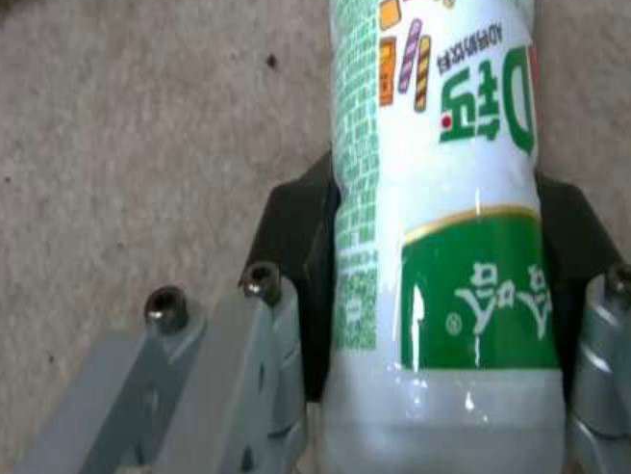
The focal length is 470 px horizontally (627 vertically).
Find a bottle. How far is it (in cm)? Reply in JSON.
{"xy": [441, 88], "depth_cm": 9.5}
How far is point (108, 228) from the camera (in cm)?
13.4
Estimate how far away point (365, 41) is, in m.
0.103
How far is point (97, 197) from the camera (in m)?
0.136
